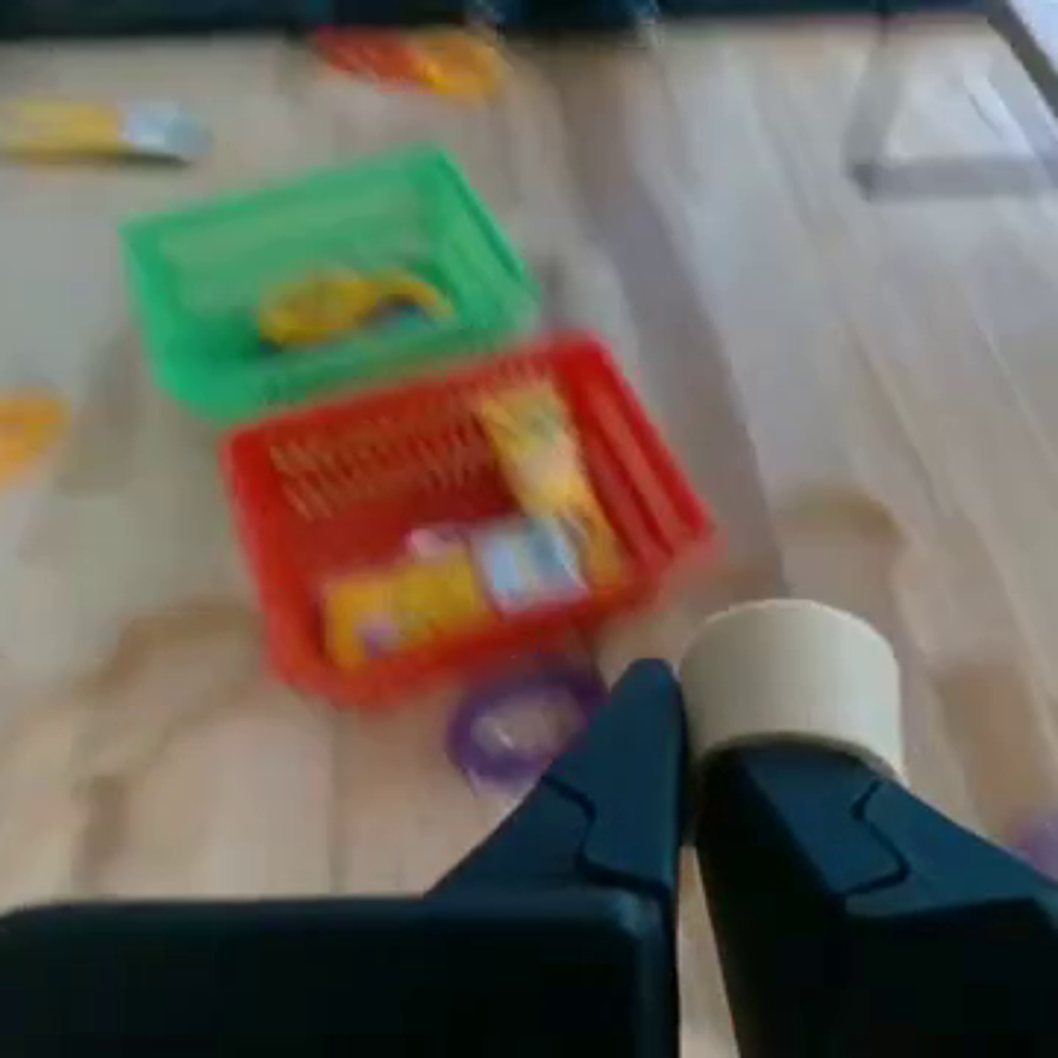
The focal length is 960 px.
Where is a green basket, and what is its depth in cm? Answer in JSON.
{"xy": [389, 210], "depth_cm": 45.5}
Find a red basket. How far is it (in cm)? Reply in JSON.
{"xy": [362, 468], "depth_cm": 38.1}
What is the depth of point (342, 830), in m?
0.32
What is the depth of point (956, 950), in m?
0.04
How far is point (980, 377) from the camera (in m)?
0.46
